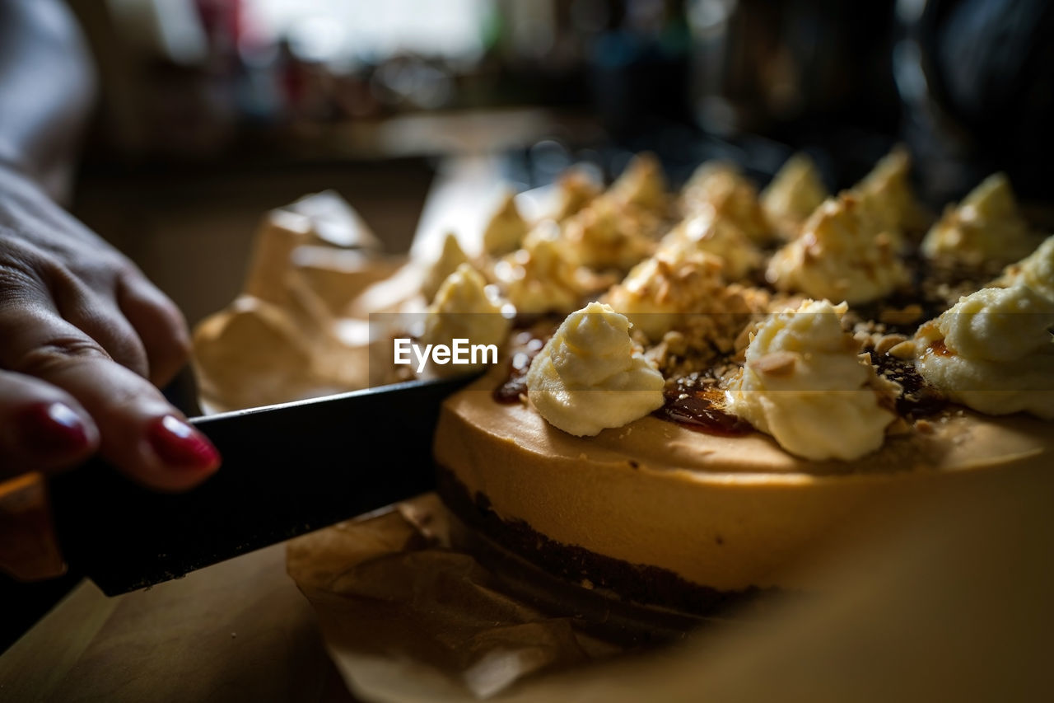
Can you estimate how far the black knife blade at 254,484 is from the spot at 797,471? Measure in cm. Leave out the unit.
12.5
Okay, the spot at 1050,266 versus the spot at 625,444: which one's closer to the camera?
spot at 625,444
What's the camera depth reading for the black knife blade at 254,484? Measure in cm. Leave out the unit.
22.1
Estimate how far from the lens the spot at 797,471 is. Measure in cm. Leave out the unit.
19.6
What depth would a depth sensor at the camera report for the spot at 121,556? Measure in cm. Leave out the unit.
20.7
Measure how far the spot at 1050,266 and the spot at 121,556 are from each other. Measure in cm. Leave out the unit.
24.2
